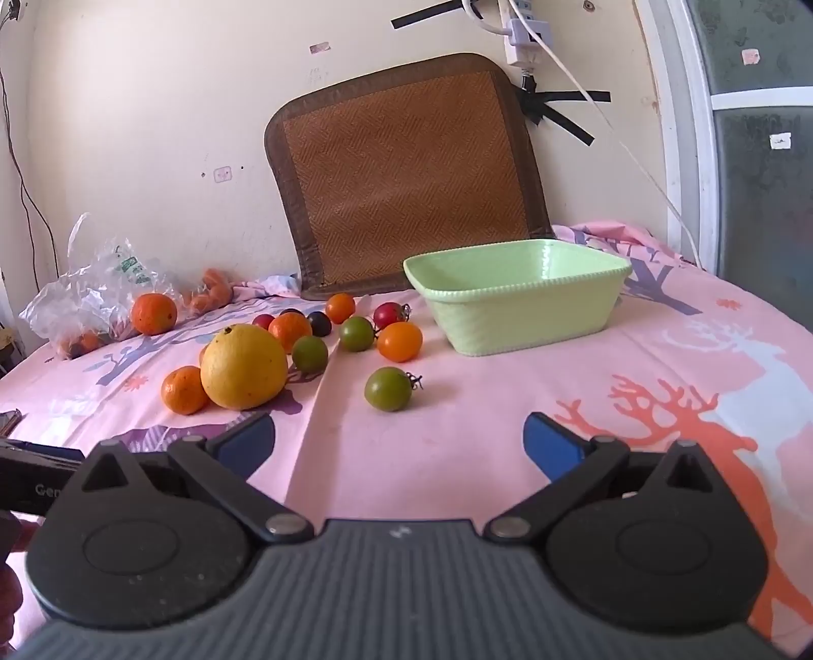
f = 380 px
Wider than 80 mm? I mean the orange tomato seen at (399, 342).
Nope.
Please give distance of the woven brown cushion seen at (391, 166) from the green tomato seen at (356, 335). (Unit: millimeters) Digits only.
323
